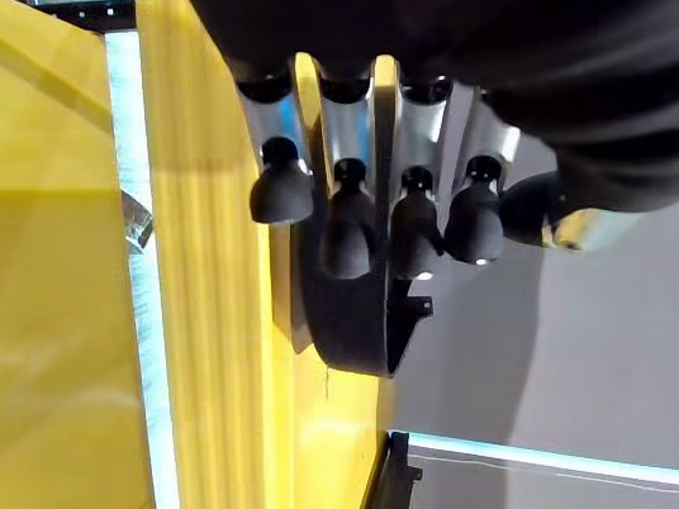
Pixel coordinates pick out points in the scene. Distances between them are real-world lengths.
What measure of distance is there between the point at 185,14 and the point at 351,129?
103mm

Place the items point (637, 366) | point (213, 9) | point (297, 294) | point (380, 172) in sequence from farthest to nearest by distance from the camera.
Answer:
point (637, 366)
point (297, 294)
point (380, 172)
point (213, 9)

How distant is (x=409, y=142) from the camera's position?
109mm

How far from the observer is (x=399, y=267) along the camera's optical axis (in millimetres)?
112

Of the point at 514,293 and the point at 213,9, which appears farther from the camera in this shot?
the point at 514,293

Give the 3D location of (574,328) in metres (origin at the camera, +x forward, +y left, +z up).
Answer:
(0.731, -0.454, -0.143)

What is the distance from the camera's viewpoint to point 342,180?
0.116 m

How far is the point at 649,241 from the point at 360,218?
785 mm

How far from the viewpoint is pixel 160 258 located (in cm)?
18.5

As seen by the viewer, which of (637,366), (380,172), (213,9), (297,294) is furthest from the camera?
(637,366)

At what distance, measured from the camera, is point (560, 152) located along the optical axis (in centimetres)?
7.1

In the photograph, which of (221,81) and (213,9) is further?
(221,81)

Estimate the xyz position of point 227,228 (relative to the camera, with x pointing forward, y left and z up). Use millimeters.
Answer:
(173, 48, 11)

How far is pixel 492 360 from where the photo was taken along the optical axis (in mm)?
779

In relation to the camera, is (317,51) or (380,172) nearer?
(317,51)

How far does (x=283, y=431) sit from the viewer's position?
0.644 ft

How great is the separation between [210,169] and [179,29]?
2.09 inches

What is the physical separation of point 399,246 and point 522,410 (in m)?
0.828

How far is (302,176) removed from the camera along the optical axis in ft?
0.368

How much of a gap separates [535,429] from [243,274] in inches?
32.80

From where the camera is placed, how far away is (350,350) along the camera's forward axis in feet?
0.608

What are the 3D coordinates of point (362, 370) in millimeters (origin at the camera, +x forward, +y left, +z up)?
(188, -11, -56)

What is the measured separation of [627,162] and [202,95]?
15.3cm
